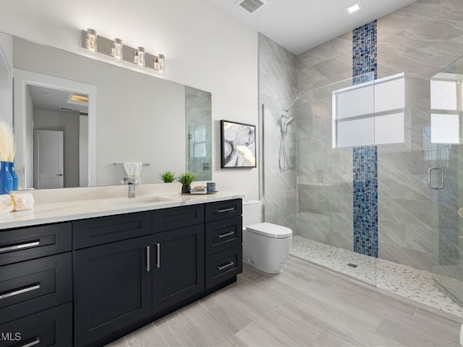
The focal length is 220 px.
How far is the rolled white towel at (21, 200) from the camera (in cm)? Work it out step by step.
Endpoints: (11, 200), (34, 200)
Actual size: about 13.5 cm
Size in pixels = 34 - 11 = 23 px
Depth = focal length * actual size / size in pixels = 220 * 13.5 / 23 = 129.1 cm
